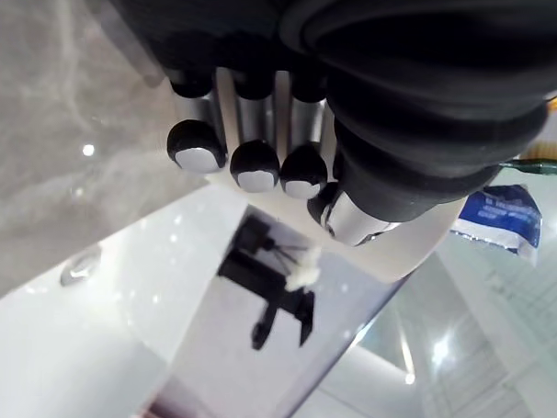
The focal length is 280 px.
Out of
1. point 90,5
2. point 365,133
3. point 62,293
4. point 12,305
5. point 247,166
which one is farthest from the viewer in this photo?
point 62,293

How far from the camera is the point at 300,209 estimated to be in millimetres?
163

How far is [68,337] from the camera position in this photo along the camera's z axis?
0.352 metres

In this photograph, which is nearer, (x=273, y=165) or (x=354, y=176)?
(x=354, y=176)

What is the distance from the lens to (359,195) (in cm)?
8.4

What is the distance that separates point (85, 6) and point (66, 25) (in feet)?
0.047

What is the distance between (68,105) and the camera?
17.1 centimetres

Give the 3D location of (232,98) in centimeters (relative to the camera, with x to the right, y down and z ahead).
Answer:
(-2.1, -5.0, 12.7)

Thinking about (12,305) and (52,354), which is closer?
(12,305)

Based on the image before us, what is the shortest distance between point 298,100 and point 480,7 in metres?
0.070

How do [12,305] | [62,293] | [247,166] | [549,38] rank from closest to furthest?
[549,38]
[247,166]
[12,305]
[62,293]

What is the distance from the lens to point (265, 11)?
7.0 cm

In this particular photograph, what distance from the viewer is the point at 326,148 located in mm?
118

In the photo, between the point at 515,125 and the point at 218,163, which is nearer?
the point at 515,125

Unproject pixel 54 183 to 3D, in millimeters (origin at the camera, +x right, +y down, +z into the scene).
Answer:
(-143, -16, 180)

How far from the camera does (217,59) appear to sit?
0.093 metres

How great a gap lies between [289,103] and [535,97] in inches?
3.14

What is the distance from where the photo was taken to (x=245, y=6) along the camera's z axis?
0.071m

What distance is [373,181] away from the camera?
71 millimetres

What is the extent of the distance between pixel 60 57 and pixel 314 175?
0.526 feet

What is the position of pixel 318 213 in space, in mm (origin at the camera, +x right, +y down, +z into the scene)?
(19, 2, 126)

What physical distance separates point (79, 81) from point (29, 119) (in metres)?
0.037
